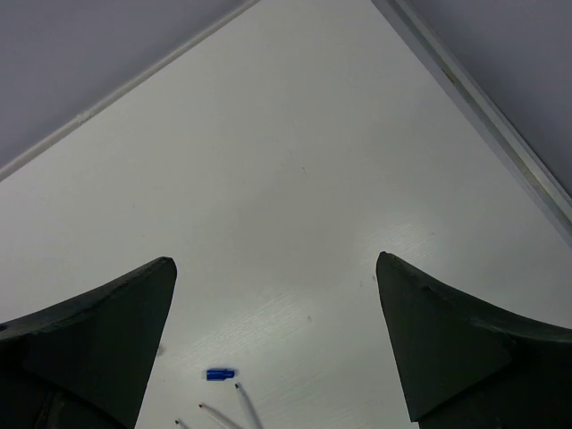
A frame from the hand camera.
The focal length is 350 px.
In the actual world, the spot at pixel x=24, y=138 is how far from the spot at pixel x=202, y=231 in cm?
37.7
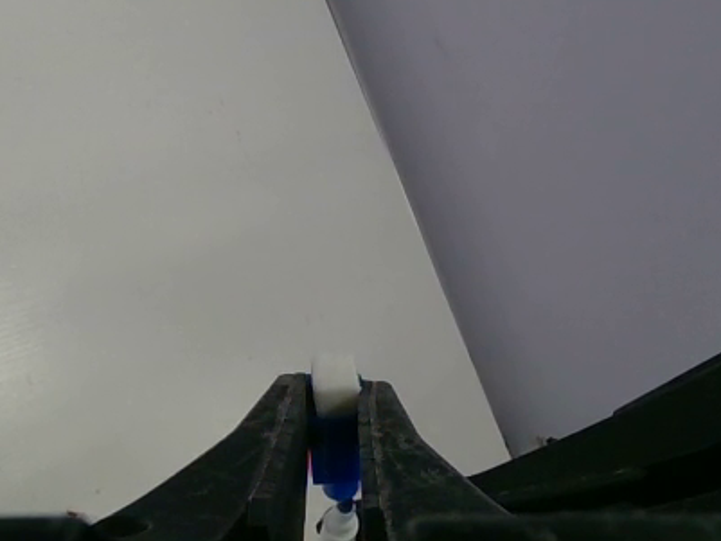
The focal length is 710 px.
In the actual world, the spot at pixel x=466, y=405 is how far from the spot at pixel x=662, y=257 in cm?
24.3
